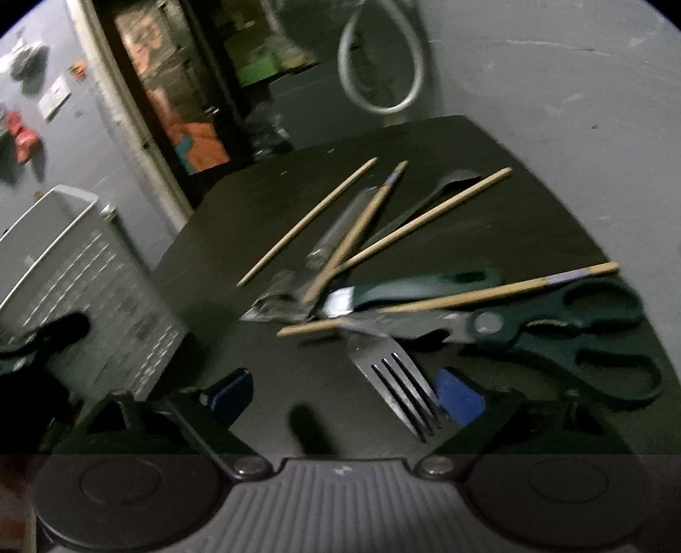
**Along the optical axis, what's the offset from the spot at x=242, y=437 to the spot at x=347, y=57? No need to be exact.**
My estimate is 378 millimetres.

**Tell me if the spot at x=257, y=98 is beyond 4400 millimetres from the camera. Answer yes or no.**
No

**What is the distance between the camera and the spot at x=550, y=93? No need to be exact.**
The spot at x=550, y=93 sits about 199 millimetres away.

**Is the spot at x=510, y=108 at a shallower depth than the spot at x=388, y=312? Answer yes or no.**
No

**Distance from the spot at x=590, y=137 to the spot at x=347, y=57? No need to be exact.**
I get 549 millimetres.

